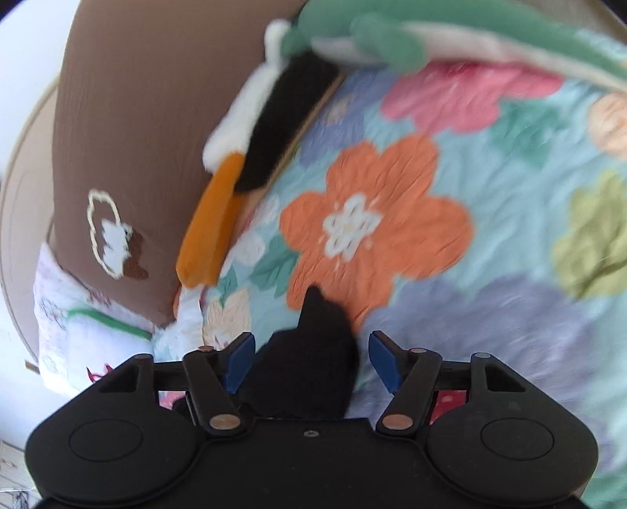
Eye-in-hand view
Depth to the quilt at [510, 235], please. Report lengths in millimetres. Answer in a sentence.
The depth is 116 millimetres.
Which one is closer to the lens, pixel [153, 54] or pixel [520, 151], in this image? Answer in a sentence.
It's pixel [520, 151].
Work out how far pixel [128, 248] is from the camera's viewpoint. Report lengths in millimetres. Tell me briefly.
Roughly 373 millimetres from the viewpoint.
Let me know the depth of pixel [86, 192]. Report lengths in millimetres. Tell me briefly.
About 327 millimetres.
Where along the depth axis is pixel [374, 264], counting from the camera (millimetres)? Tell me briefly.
Maybe 179 millimetres.
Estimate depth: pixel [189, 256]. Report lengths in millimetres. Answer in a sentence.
The camera is 267 millimetres from pixel [189, 256].
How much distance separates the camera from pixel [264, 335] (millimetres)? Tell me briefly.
Close to 250 millimetres.
